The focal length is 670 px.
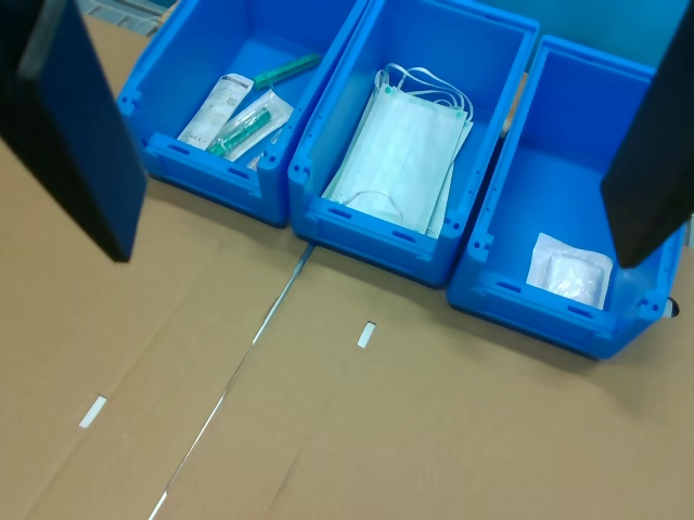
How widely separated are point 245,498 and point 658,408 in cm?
34.8

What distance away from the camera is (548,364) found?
582 millimetres

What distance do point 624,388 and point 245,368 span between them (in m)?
0.321

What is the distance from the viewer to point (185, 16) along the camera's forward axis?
0.623 m

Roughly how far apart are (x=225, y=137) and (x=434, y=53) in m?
0.227

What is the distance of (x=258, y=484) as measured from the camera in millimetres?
495

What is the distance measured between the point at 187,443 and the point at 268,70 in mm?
406

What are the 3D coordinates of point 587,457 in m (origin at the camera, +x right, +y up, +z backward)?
(0.188, -0.159, -0.537)

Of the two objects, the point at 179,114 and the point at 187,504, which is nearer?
the point at 187,504

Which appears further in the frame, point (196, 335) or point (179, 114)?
point (179, 114)

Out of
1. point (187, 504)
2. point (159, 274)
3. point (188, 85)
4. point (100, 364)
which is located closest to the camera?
point (187, 504)

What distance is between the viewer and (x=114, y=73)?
72.9 centimetres

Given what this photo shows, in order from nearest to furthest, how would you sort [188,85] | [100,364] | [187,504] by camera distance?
[187,504] < [100,364] < [188,85]

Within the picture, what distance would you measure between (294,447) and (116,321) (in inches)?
7.24

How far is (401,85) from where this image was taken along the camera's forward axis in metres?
0.714

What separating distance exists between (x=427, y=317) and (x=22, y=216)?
1.238 ft

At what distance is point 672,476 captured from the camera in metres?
0.536

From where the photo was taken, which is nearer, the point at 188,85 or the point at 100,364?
the point at 100,364

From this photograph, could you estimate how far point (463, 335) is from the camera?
1.934 ft

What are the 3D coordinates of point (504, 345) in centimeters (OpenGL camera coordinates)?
(13.6, -7.6, -58.8)

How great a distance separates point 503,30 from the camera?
63.0cm

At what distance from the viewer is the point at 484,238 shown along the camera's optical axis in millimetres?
509

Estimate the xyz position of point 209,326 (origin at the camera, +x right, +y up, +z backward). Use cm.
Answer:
(-11.8, -5.8, -56.7)
